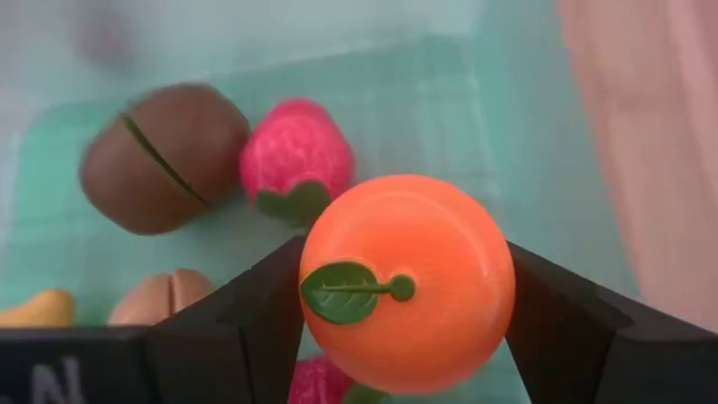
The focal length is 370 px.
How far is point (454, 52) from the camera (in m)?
0.175
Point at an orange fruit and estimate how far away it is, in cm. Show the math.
Position in the image: (405, 226)
Endpoints: (301, 284), (514, 284)
Apparent size = 514 - 301 = 213 px
Actual size ≈ 4.5 cm
Distance = focal length * actual size / apparent size = 370 * 4.5 / 213 = 7.8 cm
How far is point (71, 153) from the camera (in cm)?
19.0
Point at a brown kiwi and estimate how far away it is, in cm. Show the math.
Position in the image: (155, 180)
Endpoints: (98, 209), (237, 110)
Apparent size = sqrt((237 - 98)^2 + (209 - 110)^2) = 171 px
Actual size ≈ 6.3 cm
Distance = focal length * actual size / apparent size = 370 * 6.3 / 171 = 13.6 cm
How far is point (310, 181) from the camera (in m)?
0.123
